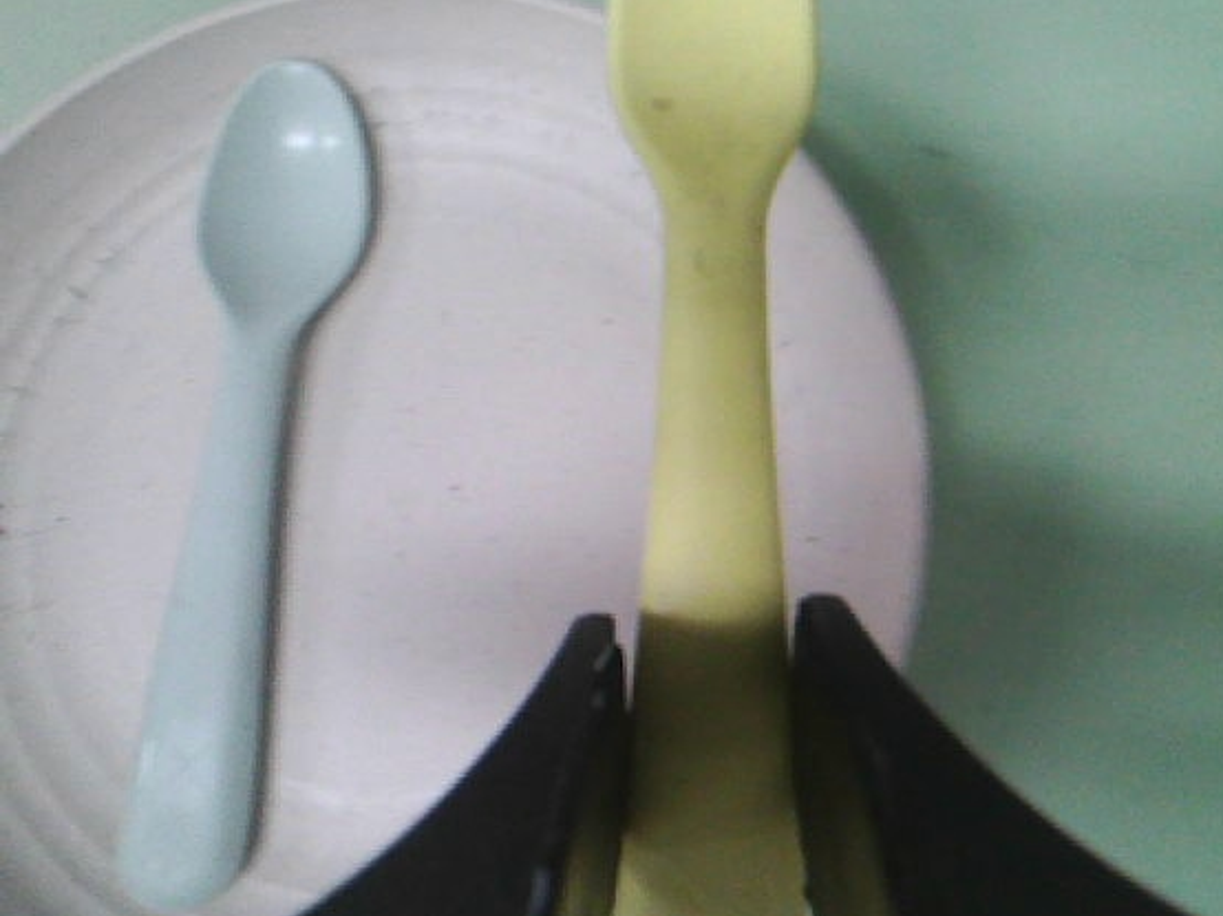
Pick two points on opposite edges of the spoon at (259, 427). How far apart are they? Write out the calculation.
Actual size ~ 16.5 cm
Endpoints: (199, 903), (306, 62)
Apparent size = sqrt((306 - 199)**2 + (903 - 62)**2) = 848 px
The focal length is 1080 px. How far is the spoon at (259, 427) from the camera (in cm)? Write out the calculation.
Depth = focal length * actual size / apparent size = 1080 * 16.5 / 848 = 21.0 cm
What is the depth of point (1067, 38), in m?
0.238
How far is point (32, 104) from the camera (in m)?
0.242
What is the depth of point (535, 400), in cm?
22.2
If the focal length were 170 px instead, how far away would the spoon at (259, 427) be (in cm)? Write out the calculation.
Depth = focal length * actual size / apparent size = 170 * 16.5 / 848 = 3.3 cm
